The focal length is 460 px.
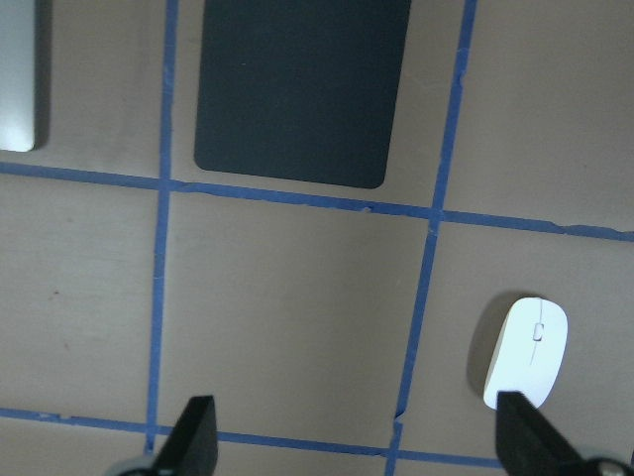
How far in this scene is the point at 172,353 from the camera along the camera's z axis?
0.432 meters

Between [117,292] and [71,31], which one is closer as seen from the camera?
[71,31]

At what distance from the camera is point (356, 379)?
436 millimetres

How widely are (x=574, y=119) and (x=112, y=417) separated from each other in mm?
504

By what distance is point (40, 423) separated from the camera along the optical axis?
1.471 ft

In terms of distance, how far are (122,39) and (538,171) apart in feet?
1.198

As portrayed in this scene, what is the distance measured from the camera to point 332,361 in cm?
43.3

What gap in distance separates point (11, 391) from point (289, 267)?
29.9 centimetres

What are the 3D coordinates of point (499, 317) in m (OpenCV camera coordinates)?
(0.163, 0.076, 0.422)

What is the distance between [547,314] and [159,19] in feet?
1.353

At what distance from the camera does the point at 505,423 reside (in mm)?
137

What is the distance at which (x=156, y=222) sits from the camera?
0.405 meters

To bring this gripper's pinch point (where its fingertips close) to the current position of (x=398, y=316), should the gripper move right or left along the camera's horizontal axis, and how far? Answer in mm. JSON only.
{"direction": "right", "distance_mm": 59}

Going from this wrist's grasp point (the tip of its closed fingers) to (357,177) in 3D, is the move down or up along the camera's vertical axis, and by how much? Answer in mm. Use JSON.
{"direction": "up", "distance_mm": 110}

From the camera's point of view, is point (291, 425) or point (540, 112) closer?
point (540, 112)

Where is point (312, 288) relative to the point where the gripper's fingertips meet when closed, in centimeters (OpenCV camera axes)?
(-2.0, -1.2, 25.8)

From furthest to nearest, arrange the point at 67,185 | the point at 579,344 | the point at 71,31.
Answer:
the point at 579,344, the point at 67,185, the point at 71,31

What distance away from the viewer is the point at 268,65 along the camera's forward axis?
1.231 feet

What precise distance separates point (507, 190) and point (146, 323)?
13.69 inches

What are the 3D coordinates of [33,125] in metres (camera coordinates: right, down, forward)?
(-0.242, -0.091, 0.381)

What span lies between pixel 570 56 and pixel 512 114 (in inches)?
2.52

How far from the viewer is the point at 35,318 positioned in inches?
16.71

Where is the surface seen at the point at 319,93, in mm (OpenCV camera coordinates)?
(-3, -117, 380)

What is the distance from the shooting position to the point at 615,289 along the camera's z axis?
41.6 centimetres

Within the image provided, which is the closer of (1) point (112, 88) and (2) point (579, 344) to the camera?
(1) point (112, 88)

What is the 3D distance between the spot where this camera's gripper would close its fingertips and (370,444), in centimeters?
32.9

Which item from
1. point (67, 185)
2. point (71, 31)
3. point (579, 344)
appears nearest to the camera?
point (71, 31)
